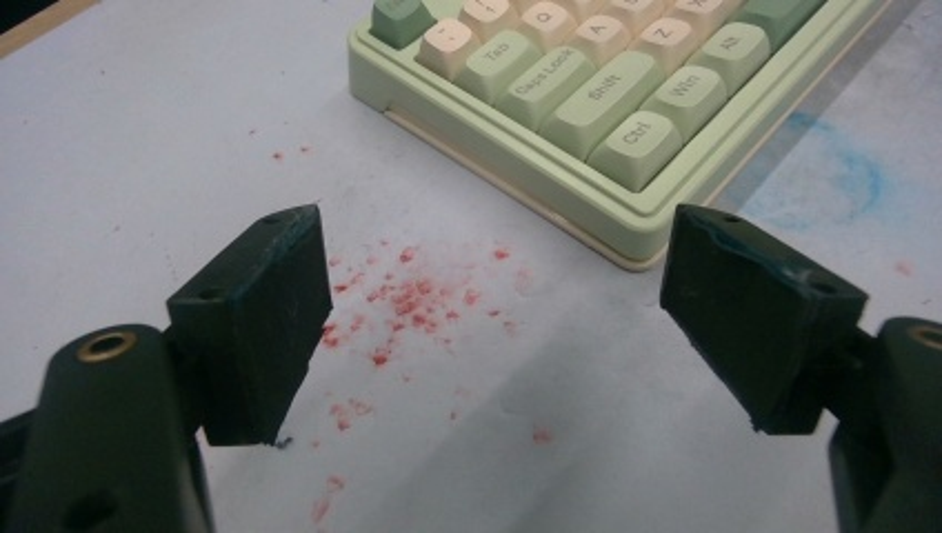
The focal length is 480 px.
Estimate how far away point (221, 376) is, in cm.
7.3
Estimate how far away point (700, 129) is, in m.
0.143
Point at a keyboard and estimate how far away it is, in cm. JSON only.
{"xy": [607, 103], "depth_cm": 14.2}
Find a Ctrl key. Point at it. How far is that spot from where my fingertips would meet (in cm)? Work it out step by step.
Where the fingertips would meet: pixel (492, 246), depth ≈ 10.8 cm
Ctrl key: pixel (643, 145), depth ≈ 13.3 cm
Forward = object depth - fingertip depth = 13.3 - 10.8 = 2.5 cm
Right of the fingertips ≈ 4.3 cm
Down from the fingertips ≈ -2.9 cm
Straight-line distance = sqrt(forward^2 + right^2 + down^2) = sqrt(2.5^2 + 4.3^2 + (-2.9)^2) = 5.8 cm
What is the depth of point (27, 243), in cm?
20.2
